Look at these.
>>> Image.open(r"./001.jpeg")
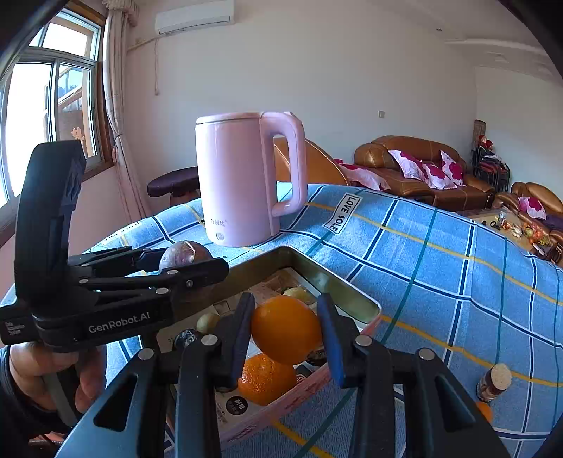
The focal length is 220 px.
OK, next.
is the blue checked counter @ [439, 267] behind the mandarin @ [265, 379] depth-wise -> Yes
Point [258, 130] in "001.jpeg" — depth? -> The camera is 0.28 metres from point [258, 130] in "001.jpeg".
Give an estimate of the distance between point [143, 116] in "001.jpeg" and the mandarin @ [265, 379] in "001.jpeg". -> ~2.39 metres
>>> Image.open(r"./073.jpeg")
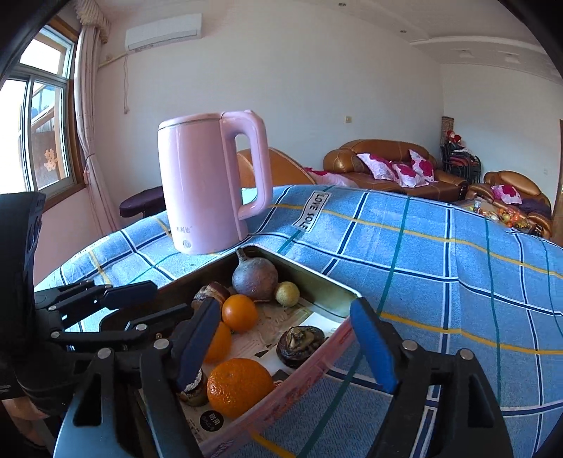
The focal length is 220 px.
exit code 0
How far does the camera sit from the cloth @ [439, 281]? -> Around 0.21 metres.
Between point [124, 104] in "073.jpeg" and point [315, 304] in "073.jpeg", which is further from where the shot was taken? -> Point [124, 104] in "073.jpeg" is further.
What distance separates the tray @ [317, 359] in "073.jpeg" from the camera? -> Looks like 0.12 metres.
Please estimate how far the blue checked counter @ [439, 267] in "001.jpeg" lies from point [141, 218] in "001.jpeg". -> 2.21 metres
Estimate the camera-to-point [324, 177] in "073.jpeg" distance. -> The depth is 1.40 metres.
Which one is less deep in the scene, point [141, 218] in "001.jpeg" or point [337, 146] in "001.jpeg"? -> That would be point [141, 218] in "001.jpeg".
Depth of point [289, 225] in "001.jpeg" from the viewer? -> Looks like 0.40 metres.
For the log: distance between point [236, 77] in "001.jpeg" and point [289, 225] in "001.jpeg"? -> Around 2.06 metres, point to point.
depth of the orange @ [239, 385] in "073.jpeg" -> Roughly 0.11 metres.
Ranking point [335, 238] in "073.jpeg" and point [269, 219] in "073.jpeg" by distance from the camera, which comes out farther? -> Point [269, 219] in "073.jpeg" is the more distant one.
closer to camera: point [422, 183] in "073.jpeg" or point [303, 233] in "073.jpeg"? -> It looks like point [303, 233] in "073.jpeg" is nearer.
